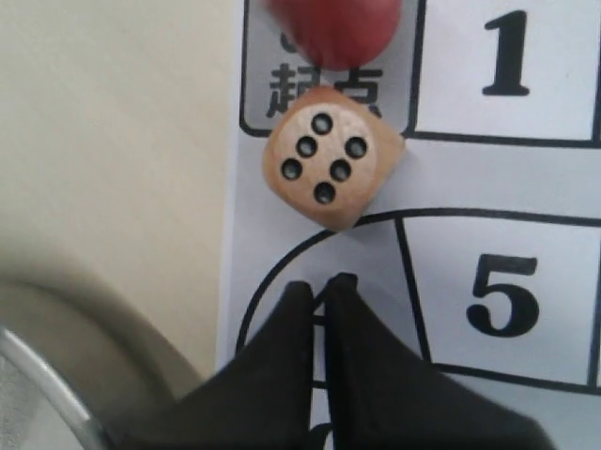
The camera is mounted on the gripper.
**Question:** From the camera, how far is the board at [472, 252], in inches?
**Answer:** 5.2 in

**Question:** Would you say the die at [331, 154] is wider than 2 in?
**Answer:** no

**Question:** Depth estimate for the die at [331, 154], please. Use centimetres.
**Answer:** 11.0 cm

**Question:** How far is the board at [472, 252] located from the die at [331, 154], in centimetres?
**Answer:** 5.4 cm

